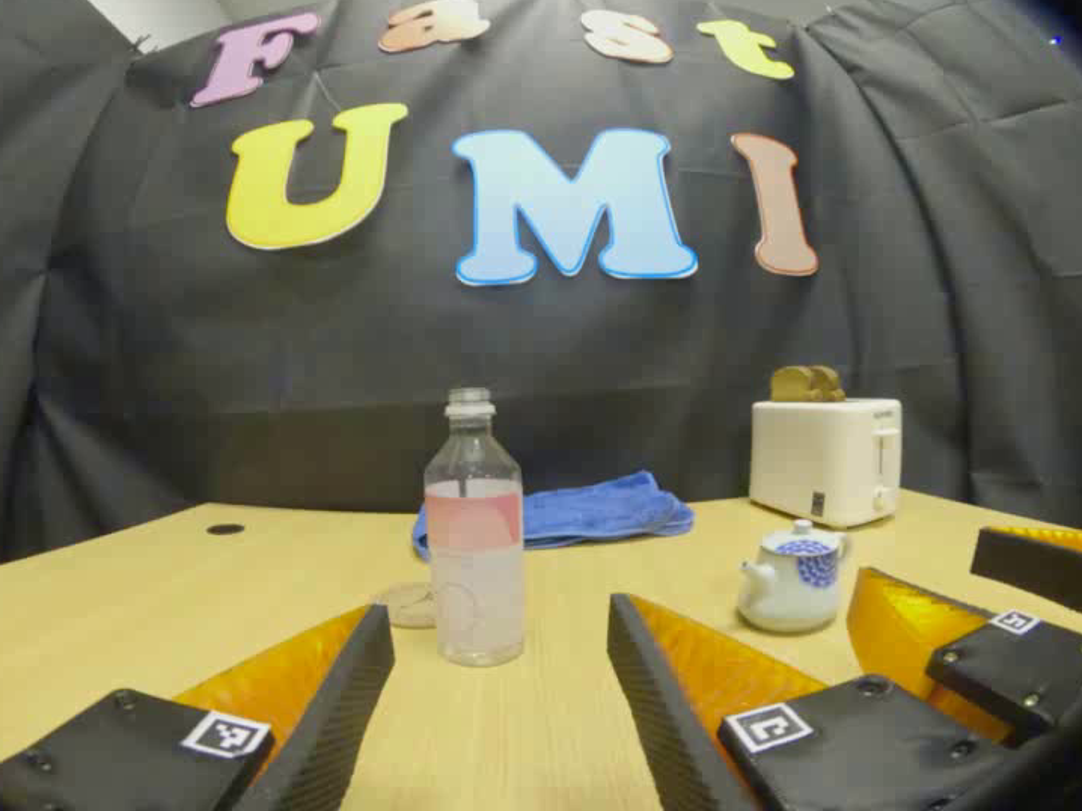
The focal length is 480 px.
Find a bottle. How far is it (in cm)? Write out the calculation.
Pixel: (475, 492)
Edge pixels: (429, 528), (522, 525)
Size in the image = sqrt((522 - 429)**2 + (528 - 525)**2) = 93 px
Real size ~ 6.0 cm
Distance from the camera = focal length * real size / size in the image = 480 * 6.0 / 93 = 31.0 cm
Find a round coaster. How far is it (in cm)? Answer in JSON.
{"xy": [407, 597], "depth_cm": 42.2}
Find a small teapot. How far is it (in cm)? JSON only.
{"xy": [790, 597], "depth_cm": 26.1}
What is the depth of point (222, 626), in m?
0.338
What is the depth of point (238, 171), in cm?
74.4
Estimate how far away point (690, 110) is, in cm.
72.4
